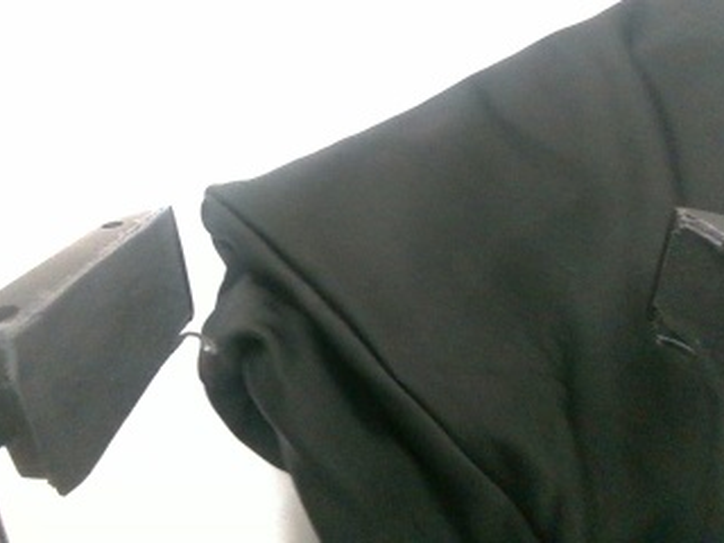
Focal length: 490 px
Question: Which is nearer to the camera, would you say: pixel <78, 66> or pixel <716, 331>?
Answer: pixel <716, 331>

Question: Please tell me the depth of pixel <225, 53> as seen from the camera. A rough figure will do.
Answer: about 167 millimetres

Question: Tell me if pixel <109, 41> is nearer to the camera than 120 millimetres.
Answer: no

